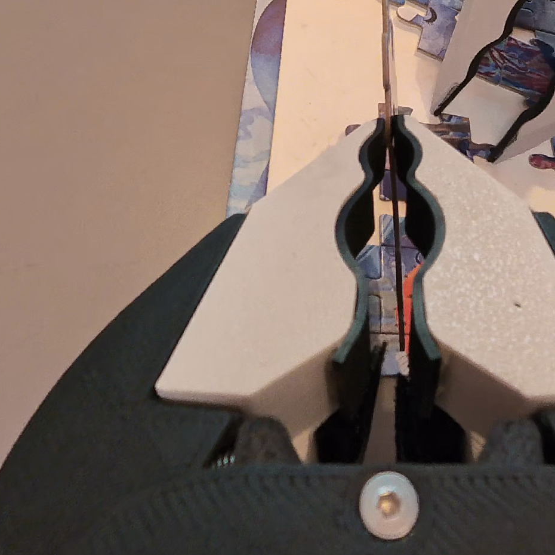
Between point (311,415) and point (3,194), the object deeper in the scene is point (3,194).
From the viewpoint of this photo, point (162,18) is 20.1 centimeters away.
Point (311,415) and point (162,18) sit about 18.6 centimeters from each other.
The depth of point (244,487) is 5.9 centimeters.
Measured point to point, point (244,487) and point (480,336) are 3.6 centimeters apart.
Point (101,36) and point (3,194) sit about 7.1 centimeters from each other.
